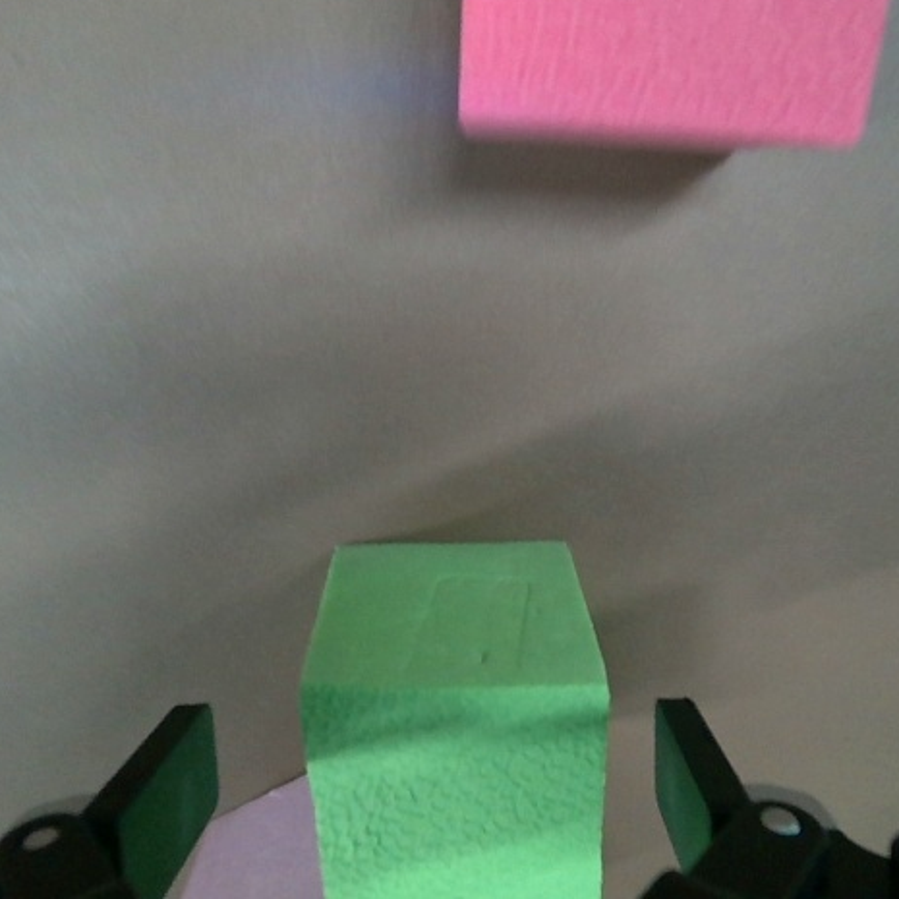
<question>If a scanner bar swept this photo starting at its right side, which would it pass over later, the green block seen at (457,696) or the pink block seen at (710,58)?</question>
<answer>the green block</answer>
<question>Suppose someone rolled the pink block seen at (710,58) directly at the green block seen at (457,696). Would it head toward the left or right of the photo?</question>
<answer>left</answer>
